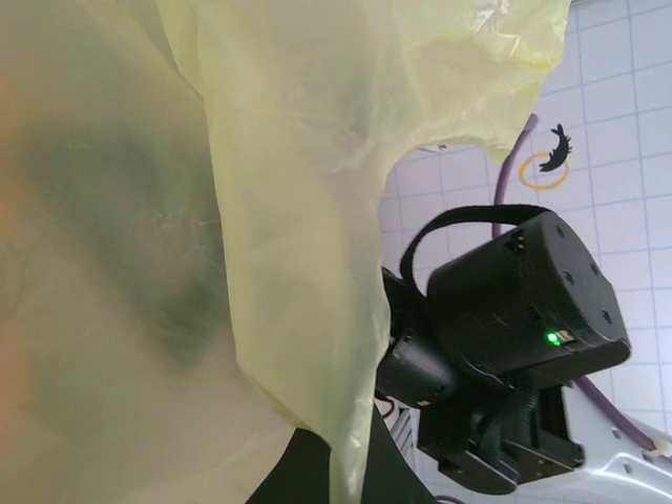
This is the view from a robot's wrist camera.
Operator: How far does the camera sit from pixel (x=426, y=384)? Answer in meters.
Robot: 0.199 m.
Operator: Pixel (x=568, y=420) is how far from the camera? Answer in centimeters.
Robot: 23.3 cm.
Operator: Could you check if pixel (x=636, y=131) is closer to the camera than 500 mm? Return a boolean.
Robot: False
